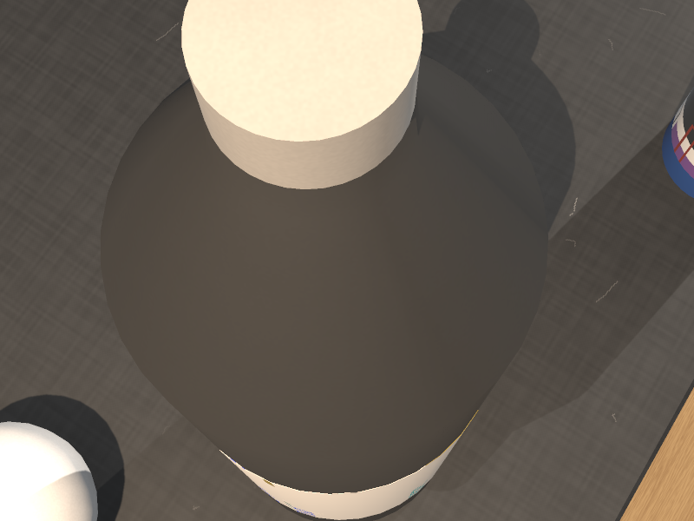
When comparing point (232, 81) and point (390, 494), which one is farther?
point (390, 494)

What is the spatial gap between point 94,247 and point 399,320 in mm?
305

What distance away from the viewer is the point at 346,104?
0.412 ft

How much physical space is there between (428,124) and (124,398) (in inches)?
11.91

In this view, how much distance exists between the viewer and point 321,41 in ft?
0.42

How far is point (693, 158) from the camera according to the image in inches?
16.85

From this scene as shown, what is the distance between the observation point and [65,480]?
0.37 metres

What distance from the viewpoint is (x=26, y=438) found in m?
0.37

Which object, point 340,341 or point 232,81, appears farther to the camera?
point 340,341

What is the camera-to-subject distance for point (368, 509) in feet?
1.10

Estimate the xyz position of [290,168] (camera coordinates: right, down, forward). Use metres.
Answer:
(-0.007, -0.012, 0.133)

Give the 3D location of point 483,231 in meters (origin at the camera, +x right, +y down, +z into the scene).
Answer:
(0.023, -0.005, 0.175)

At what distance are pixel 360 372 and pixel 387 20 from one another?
0.218 feet

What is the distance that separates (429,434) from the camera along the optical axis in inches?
7.65

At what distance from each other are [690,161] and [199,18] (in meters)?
0.34

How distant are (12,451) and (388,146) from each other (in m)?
0.27

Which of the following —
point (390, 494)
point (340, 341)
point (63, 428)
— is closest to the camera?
point (340, 341)

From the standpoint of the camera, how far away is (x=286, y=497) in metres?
0.31

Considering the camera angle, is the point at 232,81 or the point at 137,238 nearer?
the point at 232,81

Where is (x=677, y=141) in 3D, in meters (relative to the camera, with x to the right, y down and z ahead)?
(0.139, -0.050, 0.437)

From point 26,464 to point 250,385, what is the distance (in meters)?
0.21

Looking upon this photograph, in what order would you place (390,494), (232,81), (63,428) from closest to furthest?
(232,81) → (390,494) → (63,428)

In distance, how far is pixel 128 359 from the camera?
43.4 cm
